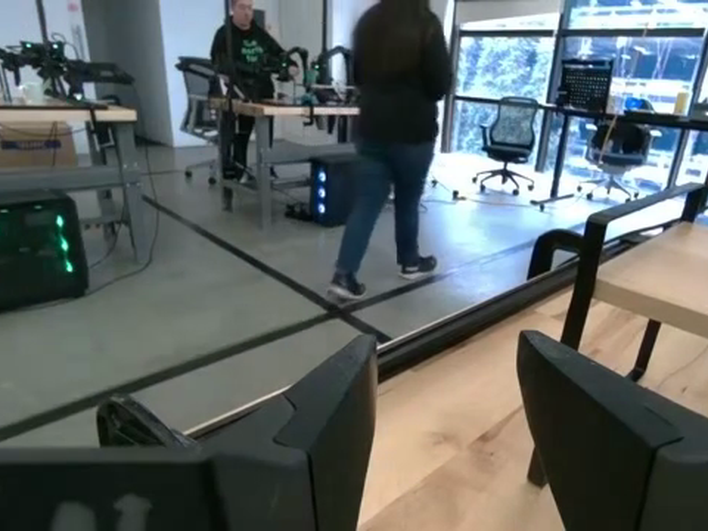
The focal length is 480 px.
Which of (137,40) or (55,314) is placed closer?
(55,314)

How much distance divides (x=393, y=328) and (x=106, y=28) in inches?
214.55

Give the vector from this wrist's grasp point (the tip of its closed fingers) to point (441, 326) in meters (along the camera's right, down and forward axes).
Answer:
(0.066, 0.040, 0.356)

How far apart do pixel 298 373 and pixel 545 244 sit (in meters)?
1.317

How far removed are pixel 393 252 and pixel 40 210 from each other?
6.128 ft

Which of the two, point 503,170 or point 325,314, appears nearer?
point 325,314

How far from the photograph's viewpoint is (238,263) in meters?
2.880

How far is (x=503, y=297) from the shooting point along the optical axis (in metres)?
0.536

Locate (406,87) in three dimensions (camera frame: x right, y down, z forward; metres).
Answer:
(0.228, -0.762, 2.040)

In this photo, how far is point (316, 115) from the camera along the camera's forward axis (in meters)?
3.298

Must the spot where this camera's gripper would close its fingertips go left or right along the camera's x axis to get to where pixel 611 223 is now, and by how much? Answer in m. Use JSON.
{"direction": "right", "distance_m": 0.123}

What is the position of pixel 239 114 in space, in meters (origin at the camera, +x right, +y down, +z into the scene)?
(-0.780, -1.045, 3.401)

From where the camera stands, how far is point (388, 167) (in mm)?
2255

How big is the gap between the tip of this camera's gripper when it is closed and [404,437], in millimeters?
259

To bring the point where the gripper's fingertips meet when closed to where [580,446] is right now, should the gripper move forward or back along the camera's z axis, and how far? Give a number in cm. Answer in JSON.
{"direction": "back", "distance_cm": 3.5}

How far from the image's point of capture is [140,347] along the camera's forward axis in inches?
78.81

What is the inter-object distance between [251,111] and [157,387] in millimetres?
2010

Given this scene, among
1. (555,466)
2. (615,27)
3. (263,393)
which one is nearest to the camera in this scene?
(555,466)

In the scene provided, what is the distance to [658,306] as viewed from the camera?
0.229 metres

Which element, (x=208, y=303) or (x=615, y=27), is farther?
(x=615, y=27)

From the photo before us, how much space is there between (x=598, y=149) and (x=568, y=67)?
0.673 meters

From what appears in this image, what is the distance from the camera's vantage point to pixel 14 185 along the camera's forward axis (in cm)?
221.5

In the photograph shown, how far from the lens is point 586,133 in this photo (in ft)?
12.722

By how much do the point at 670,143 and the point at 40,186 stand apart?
13.297ft

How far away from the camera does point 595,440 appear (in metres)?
0.068

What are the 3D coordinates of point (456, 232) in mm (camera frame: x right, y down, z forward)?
(780, -250, 3562)

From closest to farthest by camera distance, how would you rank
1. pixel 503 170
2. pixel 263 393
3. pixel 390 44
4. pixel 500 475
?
1. pixel 500 475
2. pixel 263 393
3. pixel 390 44
4. pixel 503 170
